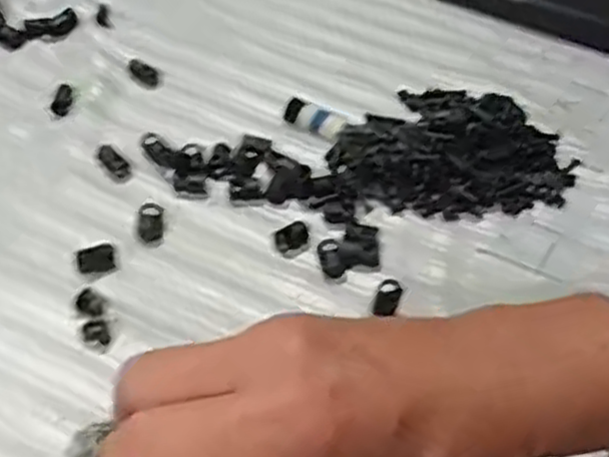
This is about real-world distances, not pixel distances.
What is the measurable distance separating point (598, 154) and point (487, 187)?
83mm

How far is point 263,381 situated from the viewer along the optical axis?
0.203 metres

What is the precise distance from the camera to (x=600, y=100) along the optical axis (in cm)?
52.0

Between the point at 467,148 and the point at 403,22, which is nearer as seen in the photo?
the point at 467,148

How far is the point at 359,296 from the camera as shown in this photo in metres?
0.403

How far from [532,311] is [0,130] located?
1.100 feet

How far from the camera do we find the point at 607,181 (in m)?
0.466

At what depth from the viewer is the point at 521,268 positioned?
0.422m

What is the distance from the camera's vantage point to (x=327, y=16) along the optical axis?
0.582 meters

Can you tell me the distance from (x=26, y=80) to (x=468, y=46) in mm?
294

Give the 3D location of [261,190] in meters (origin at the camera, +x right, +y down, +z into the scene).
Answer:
(-0.024, -0.021, 0.444)

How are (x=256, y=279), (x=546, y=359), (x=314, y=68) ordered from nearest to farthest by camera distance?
(x=546, y=359)
(x=256, y=279)
(x=314, y=68)

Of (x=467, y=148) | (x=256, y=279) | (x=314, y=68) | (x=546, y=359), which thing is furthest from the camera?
(x=314, y=68)

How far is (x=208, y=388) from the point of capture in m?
0.206

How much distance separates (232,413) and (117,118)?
12.45 inches

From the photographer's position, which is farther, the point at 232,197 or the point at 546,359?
the point at 232,197

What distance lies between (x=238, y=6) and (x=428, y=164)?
0.214m

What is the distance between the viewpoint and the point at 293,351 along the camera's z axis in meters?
0.210

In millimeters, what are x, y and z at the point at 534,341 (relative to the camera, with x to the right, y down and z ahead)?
(71, 35, 243)

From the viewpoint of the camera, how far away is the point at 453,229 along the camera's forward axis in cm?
44.0

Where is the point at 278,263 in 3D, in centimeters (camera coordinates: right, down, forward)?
(-1.3, 1.8, 41.5)

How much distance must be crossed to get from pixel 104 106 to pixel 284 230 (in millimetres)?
149
